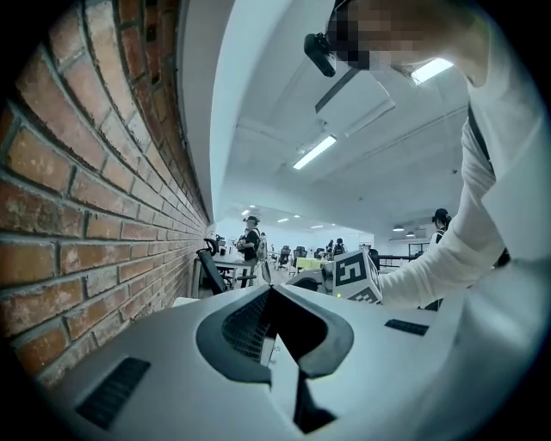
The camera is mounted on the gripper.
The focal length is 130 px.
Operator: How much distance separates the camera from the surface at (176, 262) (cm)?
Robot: 73.7
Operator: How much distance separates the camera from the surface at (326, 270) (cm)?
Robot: 22.9
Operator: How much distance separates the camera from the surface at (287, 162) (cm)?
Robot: 319.1
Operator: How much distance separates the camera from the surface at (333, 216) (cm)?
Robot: 438.9
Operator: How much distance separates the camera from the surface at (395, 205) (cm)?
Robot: 458.7
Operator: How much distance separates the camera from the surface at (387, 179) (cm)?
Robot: 323.9
